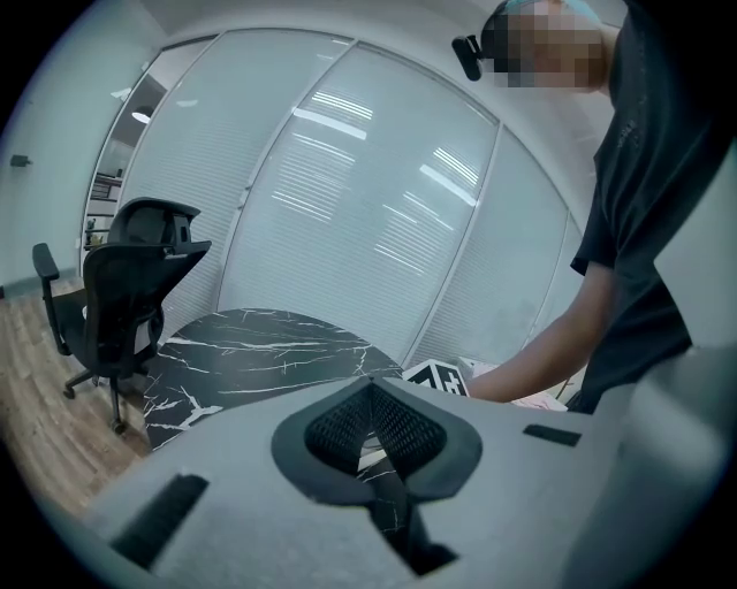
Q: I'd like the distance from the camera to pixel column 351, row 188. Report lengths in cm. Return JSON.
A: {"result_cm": 72.2}
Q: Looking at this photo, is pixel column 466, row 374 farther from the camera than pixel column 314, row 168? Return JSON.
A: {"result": true}
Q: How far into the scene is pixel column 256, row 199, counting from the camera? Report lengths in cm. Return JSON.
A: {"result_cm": 65.5}
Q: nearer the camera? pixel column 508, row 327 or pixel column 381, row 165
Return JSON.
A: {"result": "pixel column 381, row 165"}
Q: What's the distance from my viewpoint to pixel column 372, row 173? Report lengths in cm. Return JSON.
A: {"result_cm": 72.0}
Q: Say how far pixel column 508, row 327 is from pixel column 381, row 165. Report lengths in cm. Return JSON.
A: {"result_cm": 136.7}
